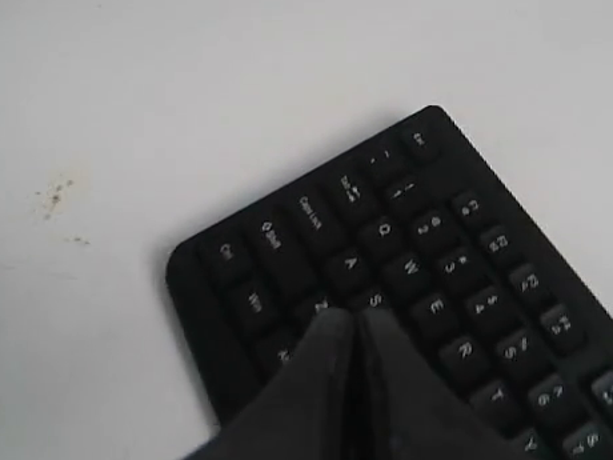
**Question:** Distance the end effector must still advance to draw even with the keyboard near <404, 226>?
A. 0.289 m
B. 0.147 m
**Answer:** B

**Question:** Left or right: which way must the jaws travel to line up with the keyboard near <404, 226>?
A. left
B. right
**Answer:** B

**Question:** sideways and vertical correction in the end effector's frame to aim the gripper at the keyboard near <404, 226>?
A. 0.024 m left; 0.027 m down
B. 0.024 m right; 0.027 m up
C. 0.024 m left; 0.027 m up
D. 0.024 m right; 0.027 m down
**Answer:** D

